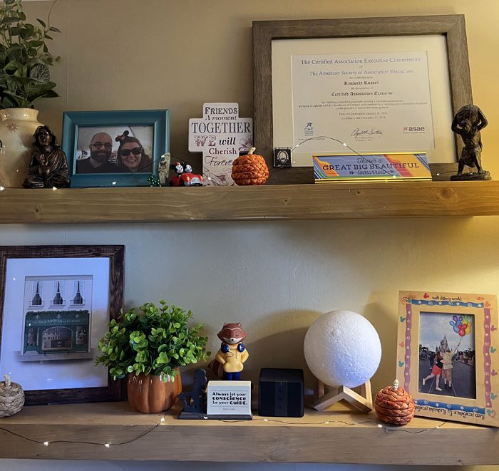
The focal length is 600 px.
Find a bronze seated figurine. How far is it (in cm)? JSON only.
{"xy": [47, 162], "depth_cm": 112.9}
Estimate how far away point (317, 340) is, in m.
1.087
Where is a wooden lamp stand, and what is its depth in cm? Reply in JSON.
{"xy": [343, 395], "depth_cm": 107.2}
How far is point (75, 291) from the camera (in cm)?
120.0
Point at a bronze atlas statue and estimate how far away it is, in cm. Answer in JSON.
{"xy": [470, 142], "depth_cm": 111.9}
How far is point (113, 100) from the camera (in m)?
1.265
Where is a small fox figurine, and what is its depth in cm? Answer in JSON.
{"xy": [230, 352], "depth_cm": 111.5}
